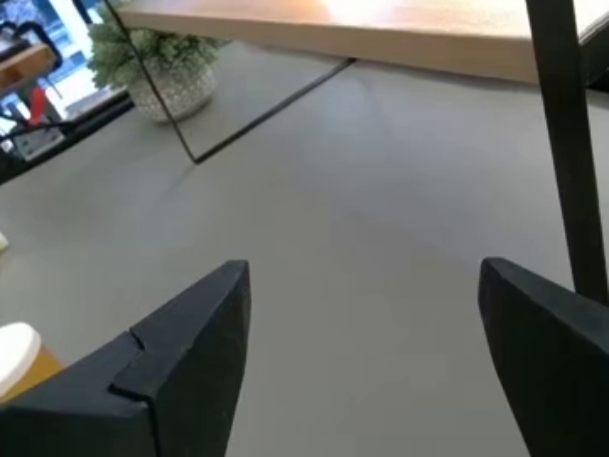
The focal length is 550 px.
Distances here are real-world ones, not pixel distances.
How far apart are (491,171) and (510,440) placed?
17.8 centimetres

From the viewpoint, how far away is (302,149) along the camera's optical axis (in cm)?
45.5

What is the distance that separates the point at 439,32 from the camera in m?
0.15

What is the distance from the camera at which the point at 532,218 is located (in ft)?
0.95

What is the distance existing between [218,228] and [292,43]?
218 mm

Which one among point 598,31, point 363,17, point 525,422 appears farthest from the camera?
point 363,17

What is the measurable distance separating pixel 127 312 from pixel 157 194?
0.505 ft

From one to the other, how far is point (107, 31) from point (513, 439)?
1.822ft

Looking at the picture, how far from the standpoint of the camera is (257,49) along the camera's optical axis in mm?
733

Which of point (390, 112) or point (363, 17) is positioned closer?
point (363, 17)

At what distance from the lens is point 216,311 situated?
83mm

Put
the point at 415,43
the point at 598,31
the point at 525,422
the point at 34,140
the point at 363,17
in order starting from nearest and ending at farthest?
the point at 525,422, the point at 598,31, the point at 415,43, the point at 363,17, the point at 34,140

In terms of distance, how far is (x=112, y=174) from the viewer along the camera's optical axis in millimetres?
575

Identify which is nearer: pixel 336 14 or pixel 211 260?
pixel 336 14

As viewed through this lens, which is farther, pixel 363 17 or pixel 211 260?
pixel 211 260

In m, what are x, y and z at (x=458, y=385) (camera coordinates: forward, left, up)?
(0.232, -0.065, -0.065)

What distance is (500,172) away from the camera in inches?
13.04

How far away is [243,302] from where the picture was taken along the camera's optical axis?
94 mm

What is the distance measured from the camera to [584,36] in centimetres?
12.0

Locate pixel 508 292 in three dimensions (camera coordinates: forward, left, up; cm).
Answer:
(9.5, -3.6, -1.1)

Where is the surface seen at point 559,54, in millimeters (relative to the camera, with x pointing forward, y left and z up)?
(114, -55, 38)

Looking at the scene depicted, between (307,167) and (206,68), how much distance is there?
261 mm
